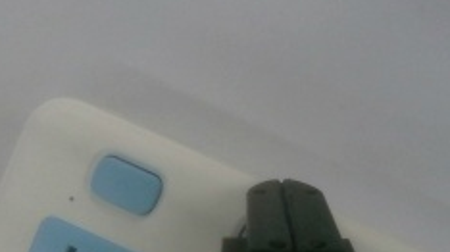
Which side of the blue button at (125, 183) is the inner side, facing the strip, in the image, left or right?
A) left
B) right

A)

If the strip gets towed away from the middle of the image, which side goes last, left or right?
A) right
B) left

A)

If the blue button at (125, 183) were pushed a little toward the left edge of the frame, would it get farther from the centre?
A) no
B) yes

B)

